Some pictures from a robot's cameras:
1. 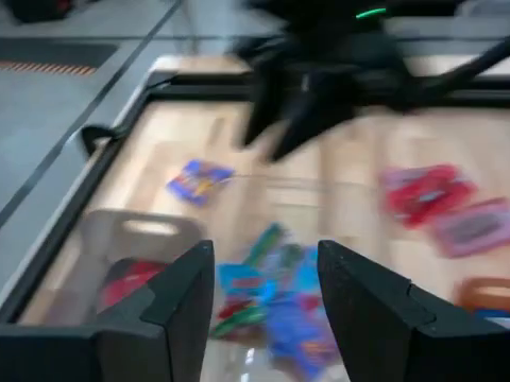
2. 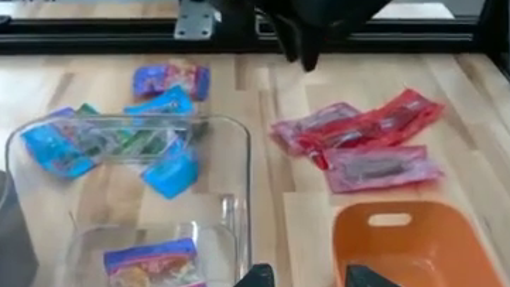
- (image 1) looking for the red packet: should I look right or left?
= right
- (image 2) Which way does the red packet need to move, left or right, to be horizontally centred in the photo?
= left
